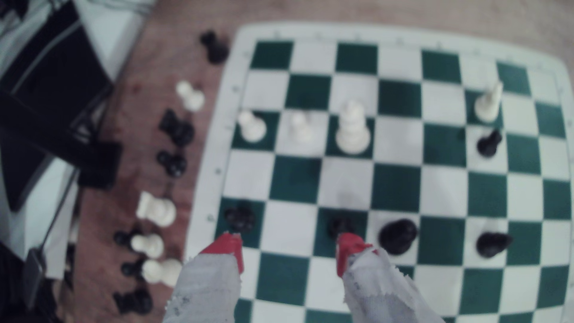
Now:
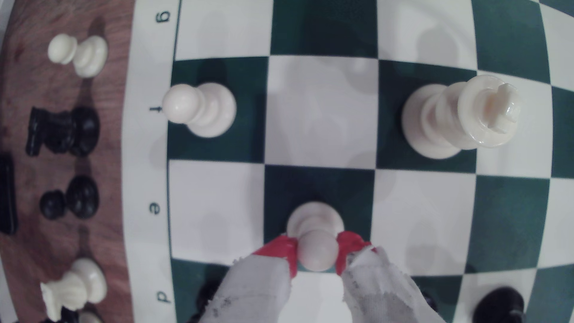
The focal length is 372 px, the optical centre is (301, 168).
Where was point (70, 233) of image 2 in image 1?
[160, 185]
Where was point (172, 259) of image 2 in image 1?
[222, 197]
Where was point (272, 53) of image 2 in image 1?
[283, 109]
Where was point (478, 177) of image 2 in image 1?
[373, 163]
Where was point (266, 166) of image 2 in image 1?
[277, 156]
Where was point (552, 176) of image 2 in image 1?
[422, 165]
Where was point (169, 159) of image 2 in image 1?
[231, 149]
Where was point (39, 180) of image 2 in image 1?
[143, 158]
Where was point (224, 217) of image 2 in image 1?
[252, 176]
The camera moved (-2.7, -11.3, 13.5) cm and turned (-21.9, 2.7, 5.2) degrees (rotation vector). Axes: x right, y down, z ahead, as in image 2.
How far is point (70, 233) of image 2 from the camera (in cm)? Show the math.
Match in image 1: (160, 185)
Lens distortion: too large to triangulate
Depth ≈ 13.9 cm
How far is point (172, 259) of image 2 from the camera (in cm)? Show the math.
Match in image 1: (222, 197)
Lens distortion: too large to triangulate
Depth ≈ 13.2 cm
